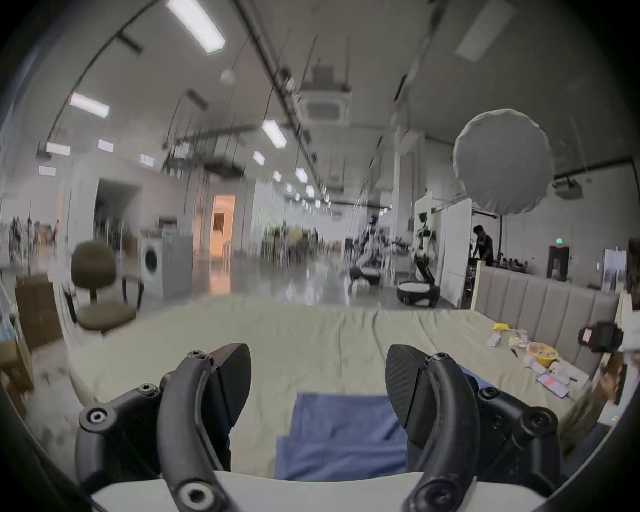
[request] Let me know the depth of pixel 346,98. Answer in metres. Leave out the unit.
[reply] 2.61
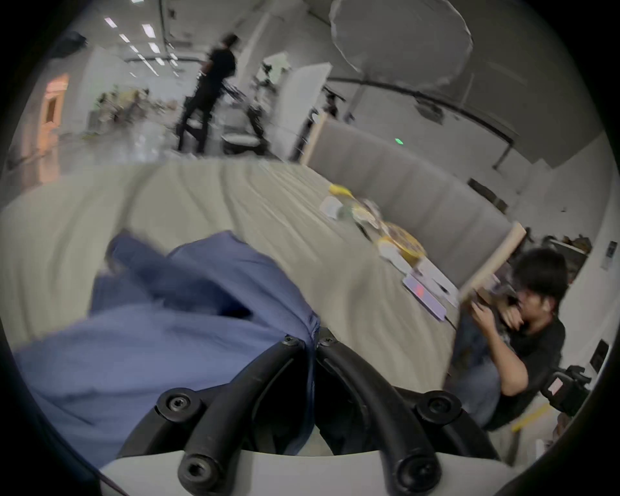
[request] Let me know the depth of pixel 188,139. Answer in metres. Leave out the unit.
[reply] 2.26
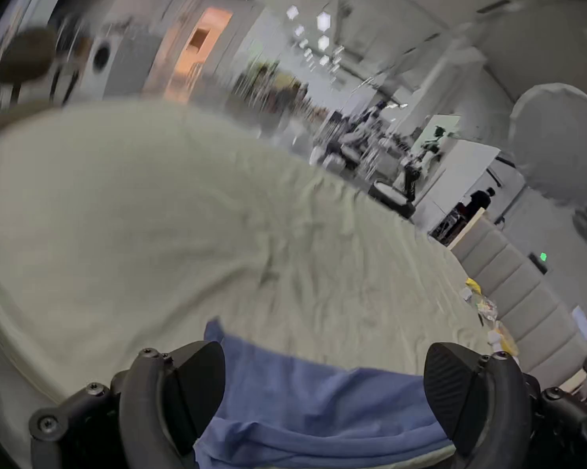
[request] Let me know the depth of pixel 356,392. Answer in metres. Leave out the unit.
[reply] 0.24
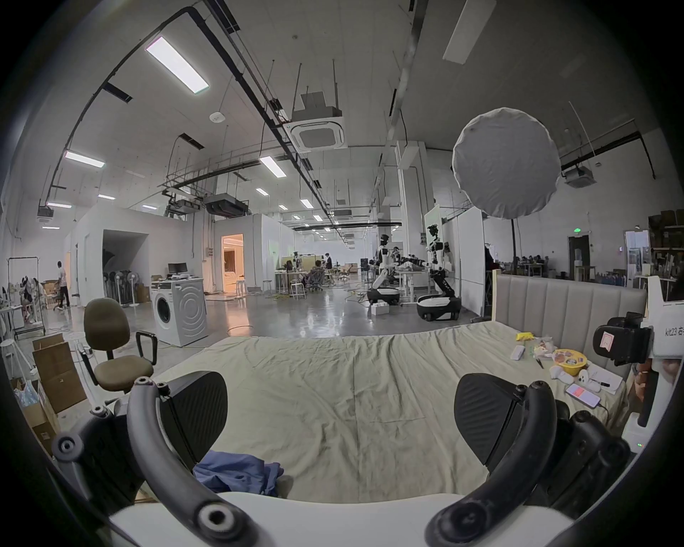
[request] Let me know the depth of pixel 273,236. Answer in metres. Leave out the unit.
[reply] 7.73
